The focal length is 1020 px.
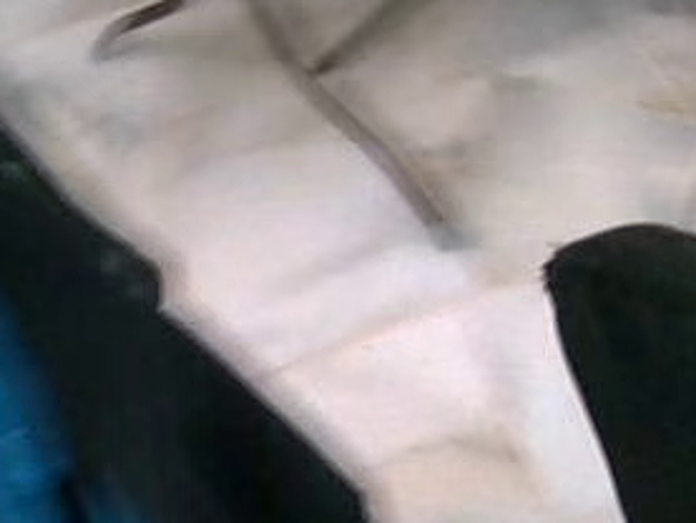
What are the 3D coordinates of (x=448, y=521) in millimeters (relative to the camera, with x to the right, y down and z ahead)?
(81, 213, 826)

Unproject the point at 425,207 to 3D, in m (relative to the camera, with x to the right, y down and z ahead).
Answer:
(0.074, -0.052, 1.023)

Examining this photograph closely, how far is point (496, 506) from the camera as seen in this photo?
0.83m

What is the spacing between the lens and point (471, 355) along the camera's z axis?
898 millimetres

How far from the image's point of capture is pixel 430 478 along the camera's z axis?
833mm

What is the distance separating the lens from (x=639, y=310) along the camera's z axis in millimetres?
89

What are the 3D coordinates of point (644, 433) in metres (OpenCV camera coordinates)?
(0.025, 0.015, 0.089)

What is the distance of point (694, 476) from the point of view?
80 mm

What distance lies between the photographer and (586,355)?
0.330ft

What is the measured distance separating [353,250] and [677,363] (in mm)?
916

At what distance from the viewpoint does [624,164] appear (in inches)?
40.54

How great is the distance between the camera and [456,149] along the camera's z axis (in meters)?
1.07

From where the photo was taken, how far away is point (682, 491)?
0.08 m
